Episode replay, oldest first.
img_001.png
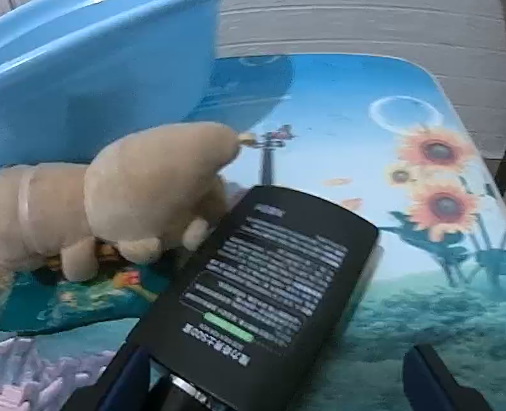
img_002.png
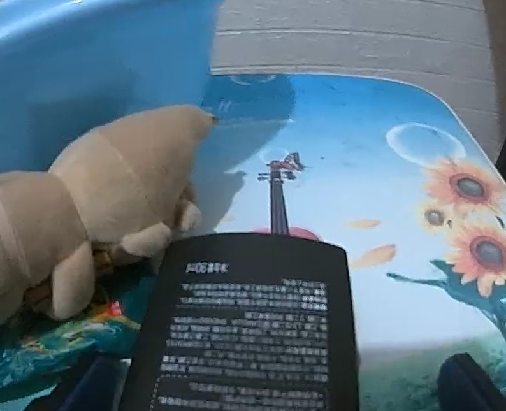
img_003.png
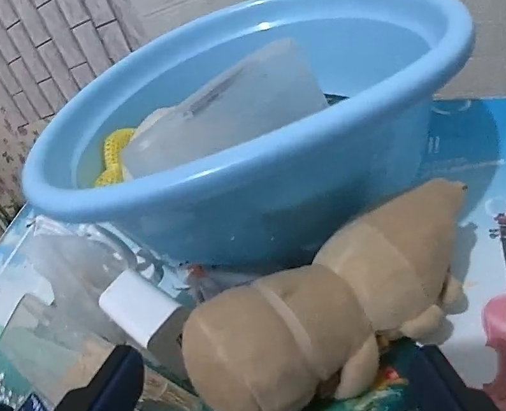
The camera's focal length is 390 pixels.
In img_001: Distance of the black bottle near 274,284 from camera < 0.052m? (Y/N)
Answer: N
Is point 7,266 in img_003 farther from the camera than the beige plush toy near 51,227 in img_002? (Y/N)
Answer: Y
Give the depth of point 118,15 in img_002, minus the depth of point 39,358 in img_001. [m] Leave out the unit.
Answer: -0.035
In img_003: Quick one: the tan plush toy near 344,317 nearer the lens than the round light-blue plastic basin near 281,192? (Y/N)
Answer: Y
